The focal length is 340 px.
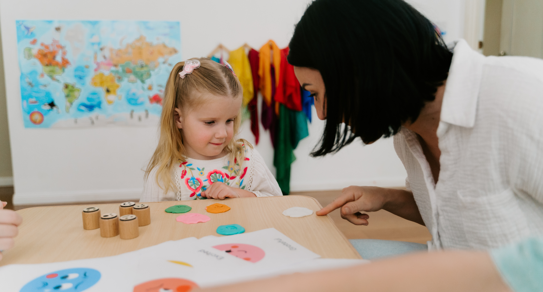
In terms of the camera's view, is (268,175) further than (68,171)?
No

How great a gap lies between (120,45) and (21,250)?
7.96 ft

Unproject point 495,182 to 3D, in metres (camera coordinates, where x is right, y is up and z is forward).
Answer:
(0.40, -0.07, 0.61)

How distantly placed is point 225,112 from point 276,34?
1.81 meters

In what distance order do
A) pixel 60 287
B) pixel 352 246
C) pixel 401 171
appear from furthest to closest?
1. pixel 401 171
2. pixel 352 246
3. pixel 60 287

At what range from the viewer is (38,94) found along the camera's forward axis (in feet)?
8.73

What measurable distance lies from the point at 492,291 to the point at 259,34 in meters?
2.78

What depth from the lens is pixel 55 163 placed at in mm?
2754

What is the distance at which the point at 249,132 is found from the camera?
2.92m

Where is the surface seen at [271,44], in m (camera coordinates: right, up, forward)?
(0.00, 0.84, 2.82)

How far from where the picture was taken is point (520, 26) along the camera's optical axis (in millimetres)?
2924

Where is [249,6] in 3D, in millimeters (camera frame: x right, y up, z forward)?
(-185, 1161, 2822)

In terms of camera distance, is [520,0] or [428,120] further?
[520,0]

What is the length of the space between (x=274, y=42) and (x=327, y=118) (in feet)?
7.34

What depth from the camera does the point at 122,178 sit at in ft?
9.29

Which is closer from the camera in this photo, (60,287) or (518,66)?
(60,287)

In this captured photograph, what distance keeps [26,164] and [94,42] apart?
1.13 meters

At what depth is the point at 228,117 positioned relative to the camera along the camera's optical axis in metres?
1.29

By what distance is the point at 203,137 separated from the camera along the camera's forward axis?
126 centimetres

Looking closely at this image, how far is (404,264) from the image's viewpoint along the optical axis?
0.99ft

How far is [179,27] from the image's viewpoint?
9.03ft

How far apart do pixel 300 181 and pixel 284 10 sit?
4.87 ft

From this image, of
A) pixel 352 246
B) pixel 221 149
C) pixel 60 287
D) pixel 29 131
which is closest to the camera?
pixel 60 287
